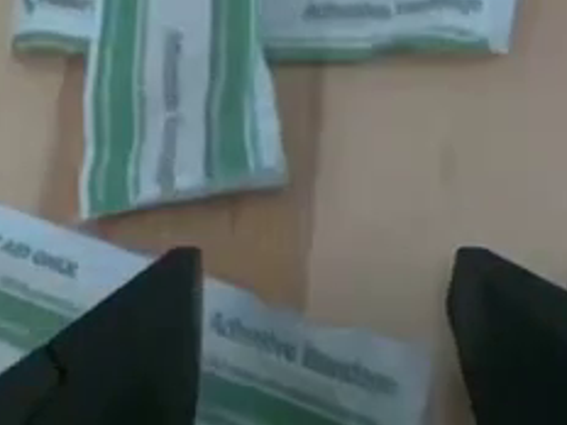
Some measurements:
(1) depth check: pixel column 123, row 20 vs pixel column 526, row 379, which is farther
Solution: Pixel column 123, row 20, it's more distant.
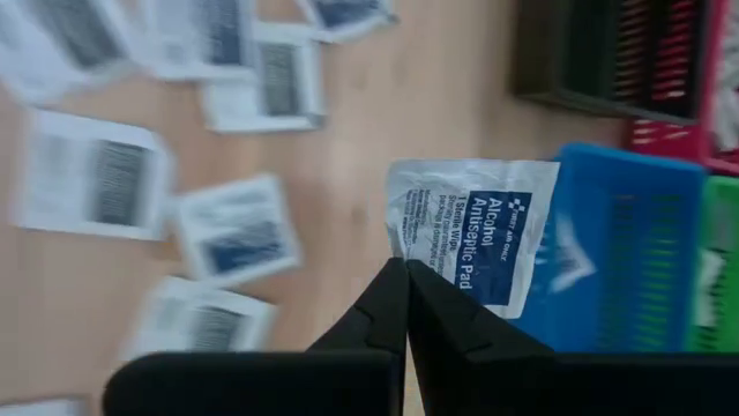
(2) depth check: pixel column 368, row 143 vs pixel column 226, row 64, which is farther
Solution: Pixel column 368, row 143, it's more distant.
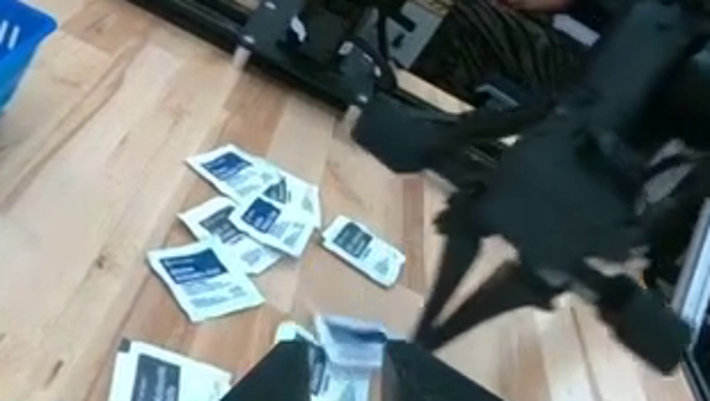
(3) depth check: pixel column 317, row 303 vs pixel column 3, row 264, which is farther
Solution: Pixel column 317, row 303, it's more distant.
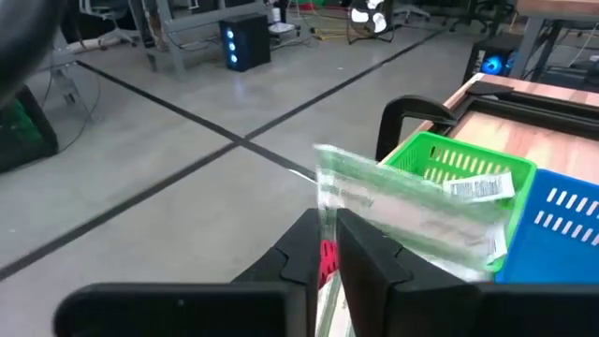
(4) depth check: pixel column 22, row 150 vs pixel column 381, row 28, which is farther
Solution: Pixel column 381, row 28, it's more distant.
